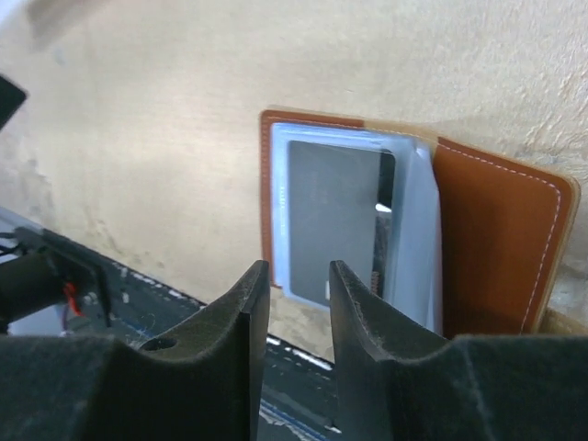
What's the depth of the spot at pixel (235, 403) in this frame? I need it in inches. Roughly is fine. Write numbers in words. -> Three inches
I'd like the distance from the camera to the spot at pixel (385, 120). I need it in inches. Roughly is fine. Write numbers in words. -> Seven inches
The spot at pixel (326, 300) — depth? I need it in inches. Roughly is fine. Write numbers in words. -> Eight inches
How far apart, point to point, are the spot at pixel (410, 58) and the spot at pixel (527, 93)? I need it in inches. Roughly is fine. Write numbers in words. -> Two inches
